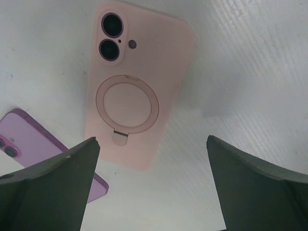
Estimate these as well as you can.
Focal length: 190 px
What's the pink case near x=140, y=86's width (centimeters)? Probably around 7.4 cm.
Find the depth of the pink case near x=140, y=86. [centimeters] It's about 15.3 cm away.
